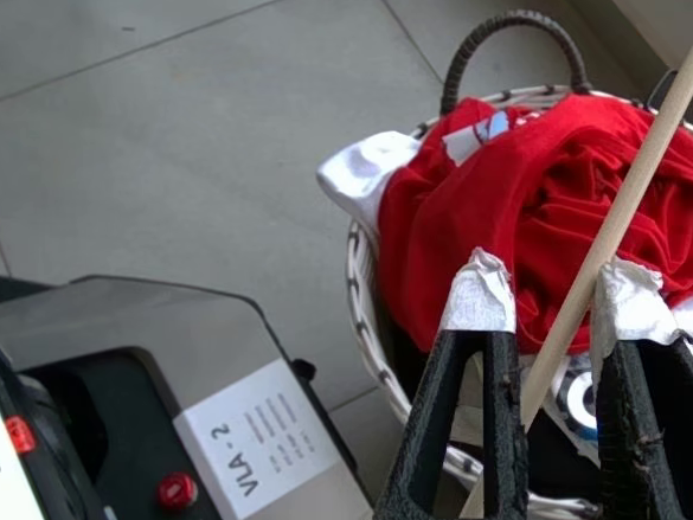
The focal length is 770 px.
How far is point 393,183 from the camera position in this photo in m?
0.581

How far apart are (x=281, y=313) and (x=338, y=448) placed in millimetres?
362

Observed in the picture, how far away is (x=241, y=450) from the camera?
0.610 metres

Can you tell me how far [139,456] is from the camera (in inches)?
24.56

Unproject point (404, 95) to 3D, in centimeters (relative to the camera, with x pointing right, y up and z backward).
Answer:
(8.1, 22.1, -106.7)

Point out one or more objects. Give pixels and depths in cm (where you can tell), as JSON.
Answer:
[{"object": "thin white hanger", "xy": [661, 132]}, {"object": "red garment", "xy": [545, 204], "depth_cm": 50.3}]

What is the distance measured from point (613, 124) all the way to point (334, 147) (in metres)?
0.546

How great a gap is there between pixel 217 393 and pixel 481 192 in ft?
0.904

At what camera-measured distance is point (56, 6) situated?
1204 millimetres

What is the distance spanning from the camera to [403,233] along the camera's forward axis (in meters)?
0.569

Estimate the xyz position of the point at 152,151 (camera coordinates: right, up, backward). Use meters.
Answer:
(-0.242, 0.138, -1.073)

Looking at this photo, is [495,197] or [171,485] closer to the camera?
[495,197]

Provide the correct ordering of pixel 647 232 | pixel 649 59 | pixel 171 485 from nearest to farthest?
pixel 647 232, pixel 171 485, pixel 649 59

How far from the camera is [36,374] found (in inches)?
26.34

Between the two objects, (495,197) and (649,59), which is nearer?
(495,197)

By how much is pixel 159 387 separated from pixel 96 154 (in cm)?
52.0

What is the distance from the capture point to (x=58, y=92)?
1130 mm

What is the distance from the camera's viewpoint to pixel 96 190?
3.452 feet
